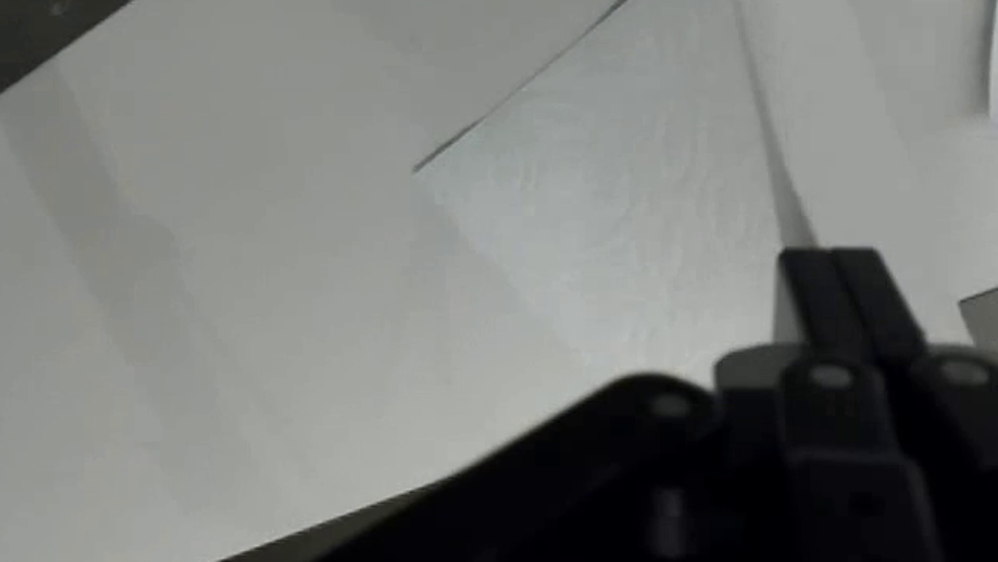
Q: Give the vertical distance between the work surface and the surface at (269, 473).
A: 0.0 cm
